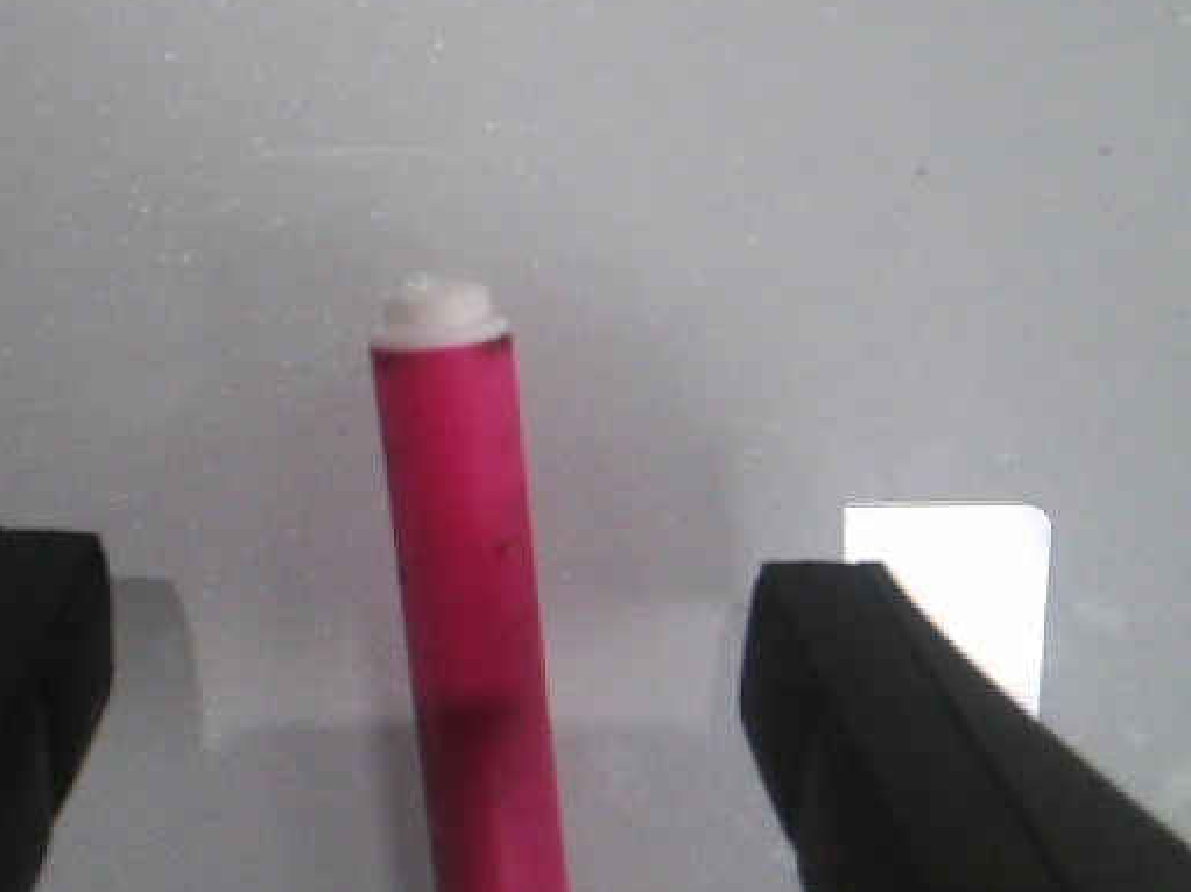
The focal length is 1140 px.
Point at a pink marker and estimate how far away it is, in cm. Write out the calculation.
Position in the image: (441, 348)
Edges: (407, 635), (539, 622)
Apparent span = √((539 − 407)² + (635 − 622)²) = 133 px
Real span ≈ 1.5 cm
Distance from the camera = focal length × real span / apparent span = 1140 × 1.5 / 133 = 12.9 cm
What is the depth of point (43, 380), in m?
0.132
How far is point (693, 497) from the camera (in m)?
0.135
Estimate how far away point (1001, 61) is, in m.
0.130
